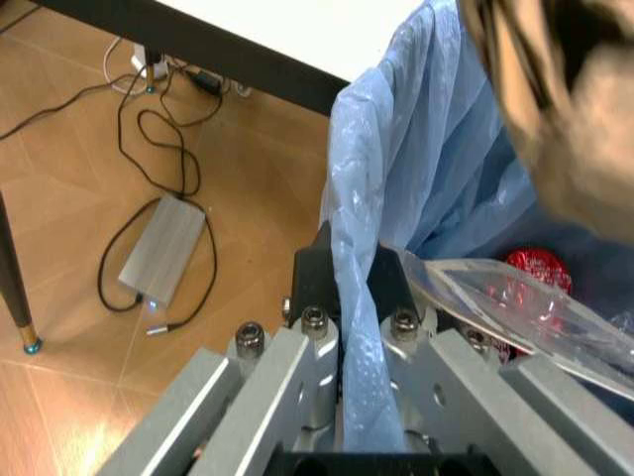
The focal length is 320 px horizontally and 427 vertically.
Point (253, 182) sits 116cm from the camera.
Of point (204, 160) and point (24, 343), the camera is farther from point (204, 160).
Between point (180, 97) and point (48, 200), the one that comes first in depth is point (48, 200).
The estimated depth of point (275, 171) from the camera is 121cm.
The distance of point (24, 343) from point (48, 200) is about 31cm.
Point (60, 280) lies at roughly 83cm from the camera.
The straight-line distance between point (60, 280) and point (180, 97) is 63cm.
